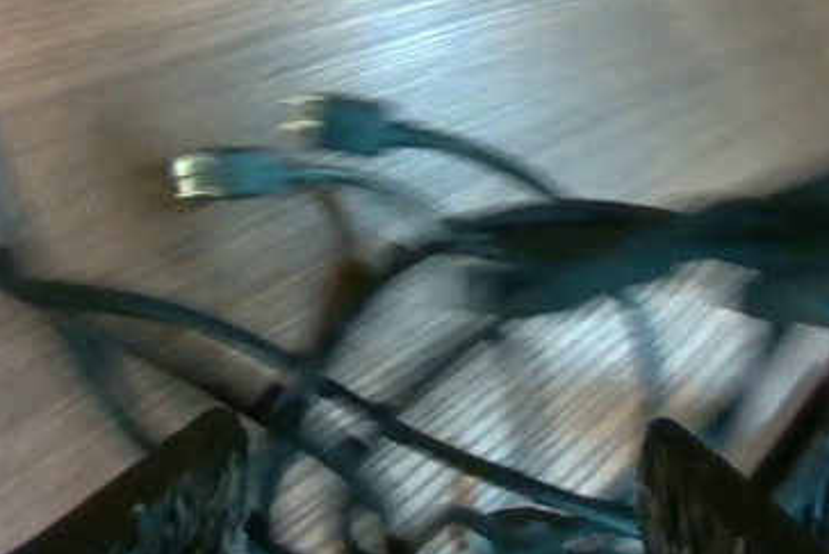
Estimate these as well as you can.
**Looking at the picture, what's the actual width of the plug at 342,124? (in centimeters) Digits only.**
2.0

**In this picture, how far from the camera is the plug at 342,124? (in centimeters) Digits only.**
25.9

